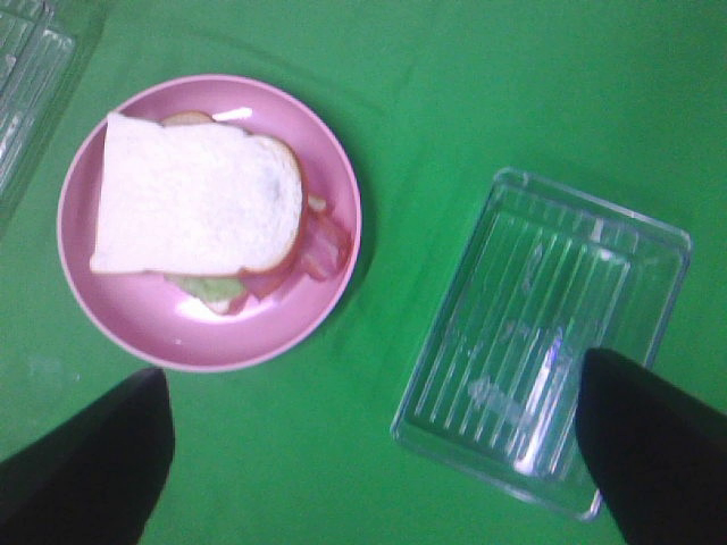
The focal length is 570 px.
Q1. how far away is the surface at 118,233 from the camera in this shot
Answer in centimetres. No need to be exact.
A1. That's 37 centimetres.

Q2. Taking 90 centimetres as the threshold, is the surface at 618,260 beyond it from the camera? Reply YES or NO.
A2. NO

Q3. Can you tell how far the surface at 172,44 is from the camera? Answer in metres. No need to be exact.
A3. Around 0.43 metres.

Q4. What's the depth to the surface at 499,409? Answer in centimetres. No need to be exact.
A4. The camera is 40 centimetres from the surface at 499,409.

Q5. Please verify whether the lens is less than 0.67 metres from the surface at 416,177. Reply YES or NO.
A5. YES

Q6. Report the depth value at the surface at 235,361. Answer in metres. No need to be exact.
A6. It's 0.38 metres away.

